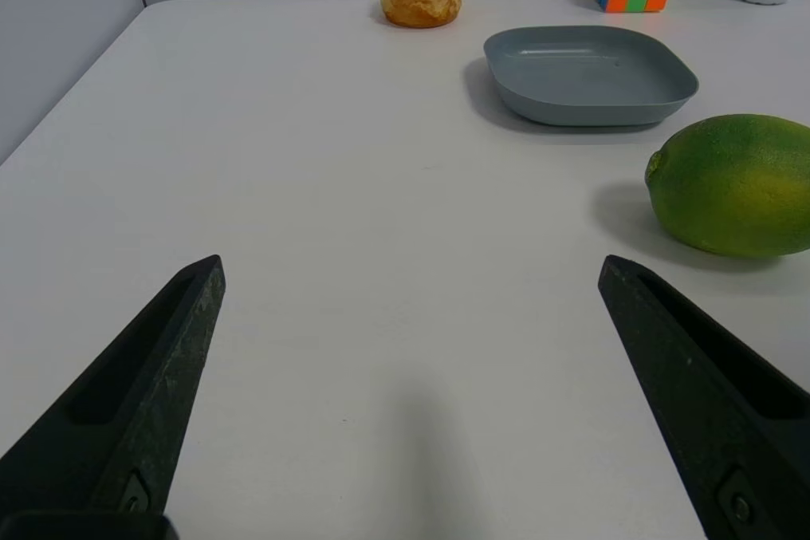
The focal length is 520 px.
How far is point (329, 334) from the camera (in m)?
0.222
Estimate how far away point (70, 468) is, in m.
0.066
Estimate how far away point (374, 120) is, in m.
0.355
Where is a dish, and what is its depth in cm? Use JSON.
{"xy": [587, 75], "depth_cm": 38.6}
